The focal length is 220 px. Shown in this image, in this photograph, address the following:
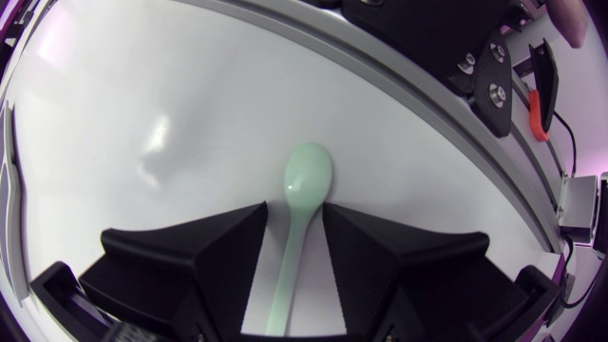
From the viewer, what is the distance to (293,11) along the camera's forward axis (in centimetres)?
9.9

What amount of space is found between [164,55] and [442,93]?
0.180m

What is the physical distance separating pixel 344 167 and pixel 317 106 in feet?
0.125

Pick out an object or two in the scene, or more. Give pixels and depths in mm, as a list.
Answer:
- mint-green spoon (306,180): 112 mm

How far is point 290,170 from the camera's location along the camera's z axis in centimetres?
11.5

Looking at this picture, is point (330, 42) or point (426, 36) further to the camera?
point (330, 42)

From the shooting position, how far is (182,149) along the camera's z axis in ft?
0.384

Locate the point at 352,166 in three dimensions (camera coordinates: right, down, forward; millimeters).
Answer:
(33, 7, 119)

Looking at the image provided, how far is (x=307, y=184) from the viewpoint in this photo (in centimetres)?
11.2

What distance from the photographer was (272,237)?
4.45 inches

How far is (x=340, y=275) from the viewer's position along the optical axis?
8.4 centimetres

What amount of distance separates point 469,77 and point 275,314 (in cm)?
17.6

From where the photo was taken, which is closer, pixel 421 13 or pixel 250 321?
pixel 421 13

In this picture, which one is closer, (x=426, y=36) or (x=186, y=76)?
(x=426, y=36)

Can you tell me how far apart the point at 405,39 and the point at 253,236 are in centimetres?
11.3

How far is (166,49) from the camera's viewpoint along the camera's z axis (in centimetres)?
12.5

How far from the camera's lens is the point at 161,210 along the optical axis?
0.113 m

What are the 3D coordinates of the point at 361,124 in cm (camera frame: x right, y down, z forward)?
(3.9, -1.8, 12.1)
